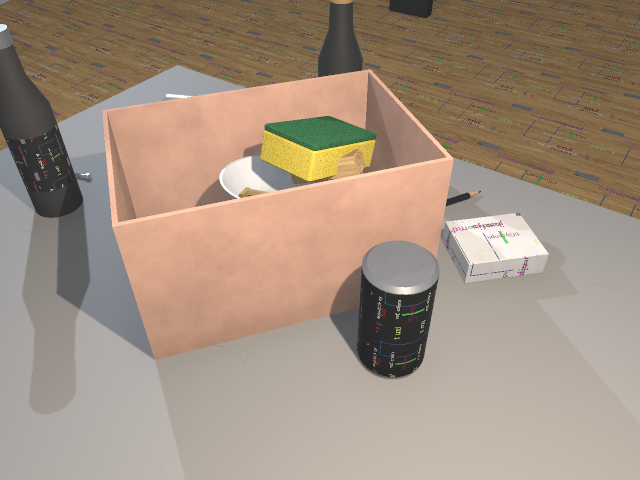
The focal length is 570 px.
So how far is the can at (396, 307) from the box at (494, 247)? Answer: 21.4 cm.
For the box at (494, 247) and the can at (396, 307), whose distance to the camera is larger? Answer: The box.
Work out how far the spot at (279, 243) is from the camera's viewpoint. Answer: 51.3 cm.
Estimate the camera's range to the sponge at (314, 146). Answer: 53.9 cm.
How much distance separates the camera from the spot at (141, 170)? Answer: 64.2 cm.
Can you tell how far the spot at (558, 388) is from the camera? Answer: 53.0 cm.
